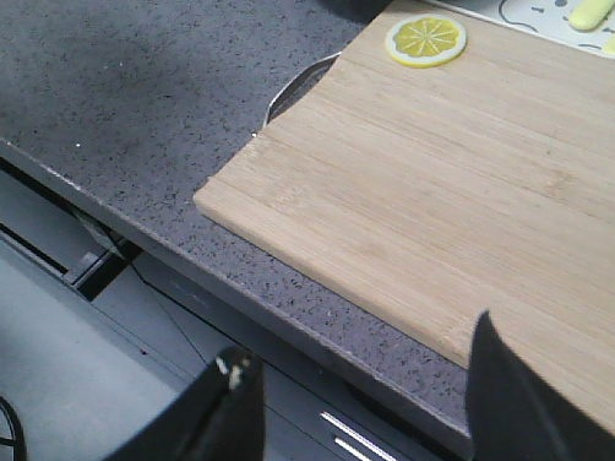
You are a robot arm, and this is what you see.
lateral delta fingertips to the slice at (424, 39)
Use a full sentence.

The lateral shift required before the jaws line up with the slice at (424, 39) is 4.9 cm to the right.

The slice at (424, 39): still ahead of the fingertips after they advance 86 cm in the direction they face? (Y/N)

N

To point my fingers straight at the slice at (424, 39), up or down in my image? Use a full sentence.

In this camera frame, the fingers aim at the slice at (424, 39) once they move up.

